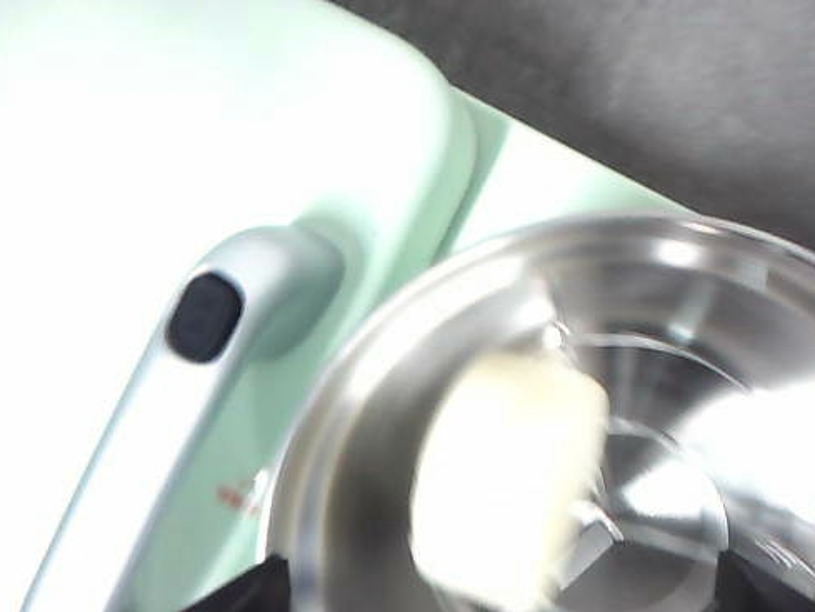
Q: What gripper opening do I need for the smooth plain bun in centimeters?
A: 4.4 cm
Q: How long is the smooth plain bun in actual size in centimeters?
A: 6.6 cm
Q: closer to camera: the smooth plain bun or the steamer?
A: the smooth plain bun
